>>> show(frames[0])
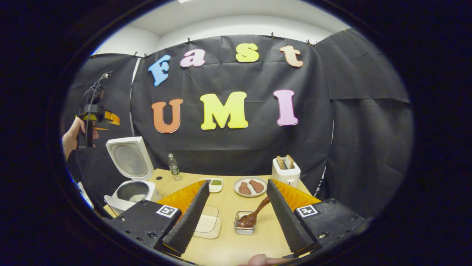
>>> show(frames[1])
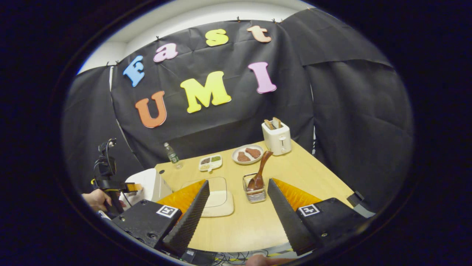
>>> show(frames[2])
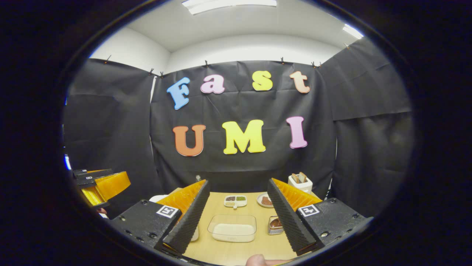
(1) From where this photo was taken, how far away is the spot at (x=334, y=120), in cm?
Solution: 88.6
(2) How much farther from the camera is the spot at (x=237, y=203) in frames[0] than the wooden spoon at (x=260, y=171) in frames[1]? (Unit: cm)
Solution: 10.9
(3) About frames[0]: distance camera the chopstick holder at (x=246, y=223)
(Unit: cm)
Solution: 29.5
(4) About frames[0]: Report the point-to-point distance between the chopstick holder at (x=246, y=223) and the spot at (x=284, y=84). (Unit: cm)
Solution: 103.7
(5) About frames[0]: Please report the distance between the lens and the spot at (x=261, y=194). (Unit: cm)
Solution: 57.2
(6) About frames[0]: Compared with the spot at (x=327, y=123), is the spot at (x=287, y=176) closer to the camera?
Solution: yes
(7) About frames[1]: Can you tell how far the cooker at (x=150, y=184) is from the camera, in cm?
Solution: 33.8
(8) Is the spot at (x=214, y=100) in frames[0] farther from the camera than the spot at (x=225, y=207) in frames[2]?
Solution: yes
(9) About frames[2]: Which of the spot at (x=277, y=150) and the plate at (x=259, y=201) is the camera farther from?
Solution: spot at (x=277, y=150)
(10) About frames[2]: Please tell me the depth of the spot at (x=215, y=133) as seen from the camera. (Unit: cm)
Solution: 102.5
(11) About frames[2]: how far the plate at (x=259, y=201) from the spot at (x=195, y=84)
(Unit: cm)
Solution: 130.1
